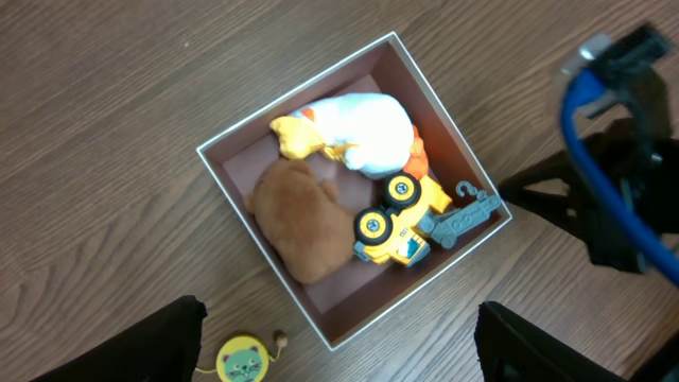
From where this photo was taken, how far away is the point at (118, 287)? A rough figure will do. 34 centimeters
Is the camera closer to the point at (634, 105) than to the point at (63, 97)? yes
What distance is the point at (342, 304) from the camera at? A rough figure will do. 35 centimeters
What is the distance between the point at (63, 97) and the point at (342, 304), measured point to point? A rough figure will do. 35 centimeters
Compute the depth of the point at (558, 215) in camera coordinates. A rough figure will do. 25 centimeters
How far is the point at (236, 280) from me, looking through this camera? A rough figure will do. 35 centimeters
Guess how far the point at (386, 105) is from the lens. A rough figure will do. 31 centimeters
